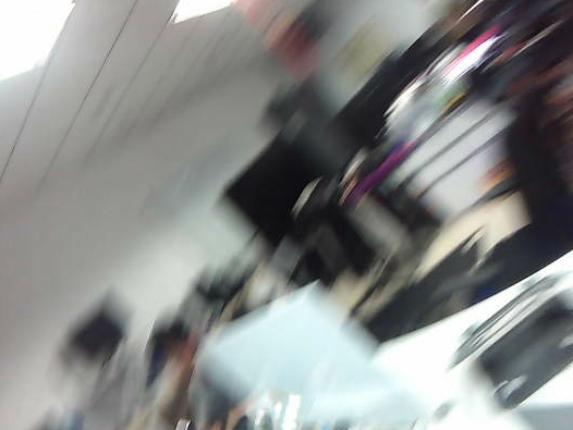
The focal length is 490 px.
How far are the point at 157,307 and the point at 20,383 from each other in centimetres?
118.2

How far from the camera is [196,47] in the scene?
16.115 ft

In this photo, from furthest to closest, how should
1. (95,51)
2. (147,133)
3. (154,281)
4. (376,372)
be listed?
(147,133), (154,281), (95,51), (376,372)

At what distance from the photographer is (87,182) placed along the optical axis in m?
4.92

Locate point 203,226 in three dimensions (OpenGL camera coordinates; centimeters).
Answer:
(-85.2, -12.4, -509.1)

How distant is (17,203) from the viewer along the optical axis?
457.0 centimetres

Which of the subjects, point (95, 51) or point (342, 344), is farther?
point (95, 51)

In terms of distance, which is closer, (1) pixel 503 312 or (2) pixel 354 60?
(1) pixel 503 312

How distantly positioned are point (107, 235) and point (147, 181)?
2.629ft

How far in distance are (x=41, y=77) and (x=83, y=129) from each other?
96.2cm

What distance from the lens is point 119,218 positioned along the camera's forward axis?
4.83m

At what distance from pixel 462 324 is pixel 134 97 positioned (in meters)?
4.27

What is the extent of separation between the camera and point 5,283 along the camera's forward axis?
13.343ft

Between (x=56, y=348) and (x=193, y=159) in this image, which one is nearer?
(x=56, y=348)

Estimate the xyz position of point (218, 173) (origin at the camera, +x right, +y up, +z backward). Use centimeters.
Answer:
(-76.2, 46.3, -558.4)

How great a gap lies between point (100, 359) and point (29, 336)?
0.56 metres

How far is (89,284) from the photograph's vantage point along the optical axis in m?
4.33

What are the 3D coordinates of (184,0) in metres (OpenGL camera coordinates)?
(-0.816, 1.722, -4.080)

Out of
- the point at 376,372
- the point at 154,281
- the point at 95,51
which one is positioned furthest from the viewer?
the point at 154,281

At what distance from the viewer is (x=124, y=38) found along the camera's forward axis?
12.814 ft

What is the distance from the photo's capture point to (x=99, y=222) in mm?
4726

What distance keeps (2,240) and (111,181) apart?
1.14 meters

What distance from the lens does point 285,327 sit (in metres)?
0.88
